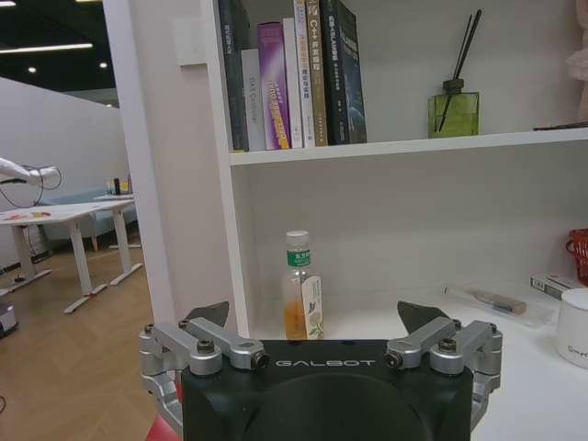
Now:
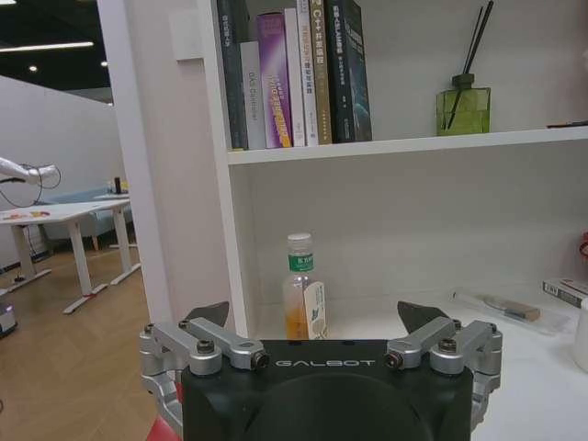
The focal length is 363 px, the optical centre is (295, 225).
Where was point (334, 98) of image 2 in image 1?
[330, 103]
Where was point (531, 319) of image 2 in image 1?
[518, 312]
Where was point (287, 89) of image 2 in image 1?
[285, 94]
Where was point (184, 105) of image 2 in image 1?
[186, 108]
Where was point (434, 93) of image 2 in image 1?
[425, 97]
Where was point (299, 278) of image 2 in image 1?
[296, 273]
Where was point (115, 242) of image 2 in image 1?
[114, 242]
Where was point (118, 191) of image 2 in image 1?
[118, 192]
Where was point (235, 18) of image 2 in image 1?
[236, 27]
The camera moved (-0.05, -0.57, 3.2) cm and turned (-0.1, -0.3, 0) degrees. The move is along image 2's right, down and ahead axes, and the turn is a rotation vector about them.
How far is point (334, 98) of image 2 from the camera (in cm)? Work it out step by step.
Match in image 1: (330, 103)
Lens distortion: small
Corrected for the turn = (330, 103) rotated by (0.1, 0.3, 0) degrees = (332, 102)
Shift in y = 102 - 98 = 4 px, too small to triangulate
Estimated depth ≈ 55.9 cm
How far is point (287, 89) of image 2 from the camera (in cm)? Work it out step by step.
Match in image 1: (285, 94)
Lens distortion: small
Corrected for the turn = (285, 94) rotated by (0.1, 0.3, 0) degrees = (287, 93)
Shift in y = 93 - 89 = 4 px, too small to triangulate
Estimated depth ≈ 56.7 cm
